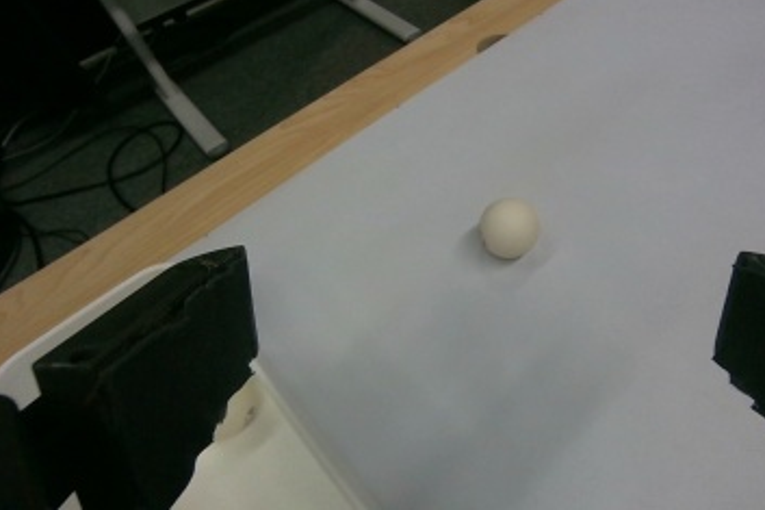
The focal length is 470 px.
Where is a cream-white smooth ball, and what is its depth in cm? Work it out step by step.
Location: (510, 226)
Edges: (509, 198), (509, 257)
Size in pixels = 257 - 198 = 59 px
Real size: about 3.8 cm
Distance from the camera = focal length * real size / size in pixels = 470 * 3.8 / 59 = 30.3 cm
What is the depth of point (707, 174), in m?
0.352
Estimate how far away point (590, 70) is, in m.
0.438
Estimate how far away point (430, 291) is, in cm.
31.7
